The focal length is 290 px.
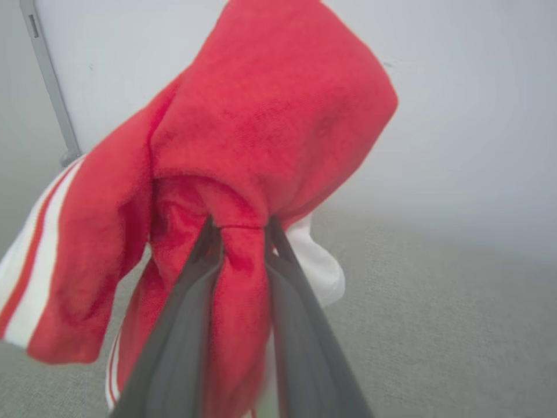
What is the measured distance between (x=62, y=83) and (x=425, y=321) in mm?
751

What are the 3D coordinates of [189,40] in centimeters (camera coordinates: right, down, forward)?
(-14.9, -28.3, 45.2)

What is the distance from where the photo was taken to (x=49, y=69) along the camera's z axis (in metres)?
0.484

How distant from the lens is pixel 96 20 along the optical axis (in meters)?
0.466

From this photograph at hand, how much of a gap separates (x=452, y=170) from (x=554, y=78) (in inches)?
6.67

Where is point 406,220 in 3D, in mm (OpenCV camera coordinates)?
(237, 22, 551)

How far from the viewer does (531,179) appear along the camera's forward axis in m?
0.454

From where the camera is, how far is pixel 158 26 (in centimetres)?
45.0

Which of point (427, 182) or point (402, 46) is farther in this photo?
point (427, 182)

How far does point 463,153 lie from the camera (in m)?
0.457

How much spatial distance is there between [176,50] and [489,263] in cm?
56.7

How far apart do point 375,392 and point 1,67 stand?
2.202 feet

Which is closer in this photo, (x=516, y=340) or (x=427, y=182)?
(x=516, y=340)

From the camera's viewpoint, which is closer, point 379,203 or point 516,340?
point 516,340

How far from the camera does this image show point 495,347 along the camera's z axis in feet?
0.894

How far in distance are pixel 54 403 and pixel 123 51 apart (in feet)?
1.793

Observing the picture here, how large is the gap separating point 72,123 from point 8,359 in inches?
21.59

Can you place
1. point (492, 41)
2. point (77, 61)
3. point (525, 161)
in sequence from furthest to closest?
1. point (77, 61)
2. point (525, 161)
3. point (492, 41)

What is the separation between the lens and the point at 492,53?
37.3 centimetres

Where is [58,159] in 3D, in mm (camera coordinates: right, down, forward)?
(-478, -108, 563)

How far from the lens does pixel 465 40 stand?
372 millimetres

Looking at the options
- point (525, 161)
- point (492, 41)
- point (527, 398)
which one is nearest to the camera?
point (527, 398)

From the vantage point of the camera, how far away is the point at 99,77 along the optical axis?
534 millimetres
